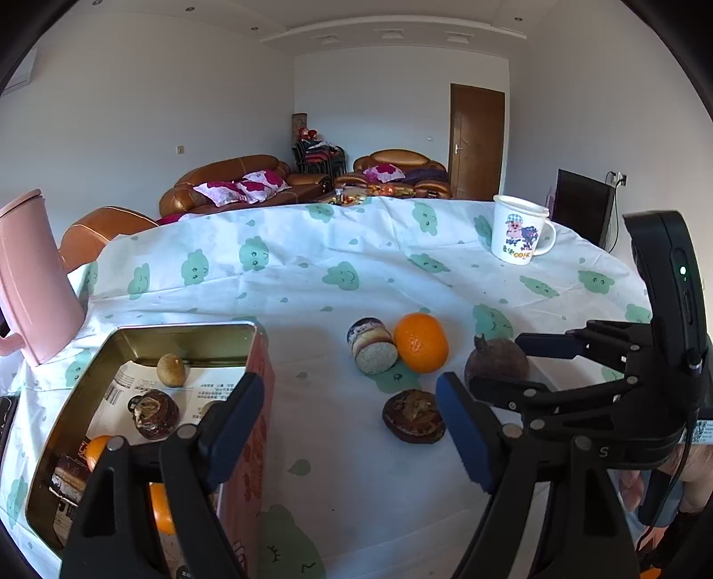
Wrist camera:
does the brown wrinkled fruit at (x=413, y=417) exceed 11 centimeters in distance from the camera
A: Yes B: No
A
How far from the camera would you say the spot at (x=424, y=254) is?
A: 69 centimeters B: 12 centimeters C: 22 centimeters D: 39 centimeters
D
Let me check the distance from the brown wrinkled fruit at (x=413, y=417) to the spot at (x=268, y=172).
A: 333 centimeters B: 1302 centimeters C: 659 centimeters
A
